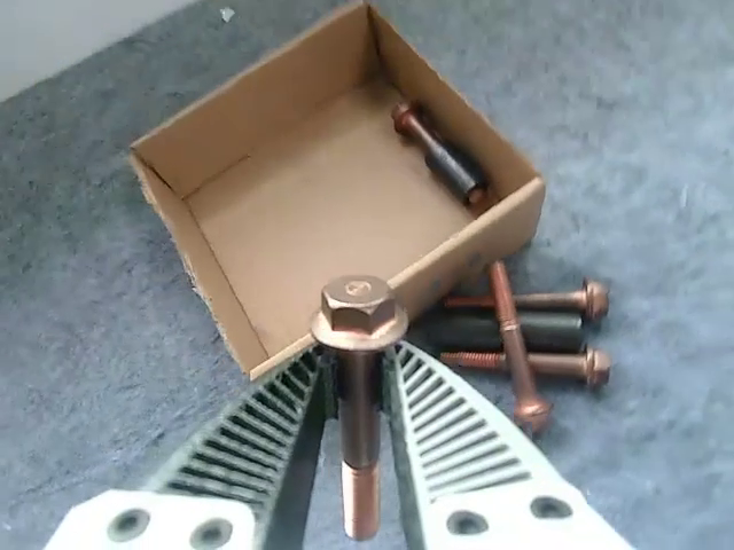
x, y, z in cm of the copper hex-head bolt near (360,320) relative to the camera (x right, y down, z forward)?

(-0.1, 1.0, 11.7)

